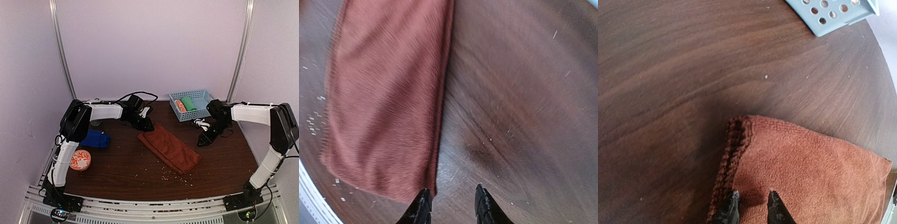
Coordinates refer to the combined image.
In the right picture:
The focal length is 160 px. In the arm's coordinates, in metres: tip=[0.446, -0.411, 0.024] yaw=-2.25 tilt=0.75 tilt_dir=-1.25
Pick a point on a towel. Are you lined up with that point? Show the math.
Towel: at (808, 177)
Going straight down, the gripper lands at: (746, 193)
Gap right in the picture ≈ 0.060 m
Gap up in the picture ≈ 0.006 m
Picture right, in the arm's axes = (cos(yaw), sin(yaw)) = (cos(-2.25), sin(-2.25)) = (-0.628, -0.778)
Picture up, in the arm's axes = (-sin(yaw), cos(yaw)) = (0.778, -0.628)
Move = gap right × picture right + gap up × picture up = 0.060 × (-0.628, -0.778) + 0.006 × (0.778, -0.628) = (-0.033, -0.050) m
Goal = tip + move = (0.446, -0.411) + (-0.033, -0.050) = (0.413, -0.461) m
Distance to move = √((-0.033)² + (-0.050)²) = 0.060 m
Lined up (within 0.02 m)? 0.060 ≥ 0.02, so no
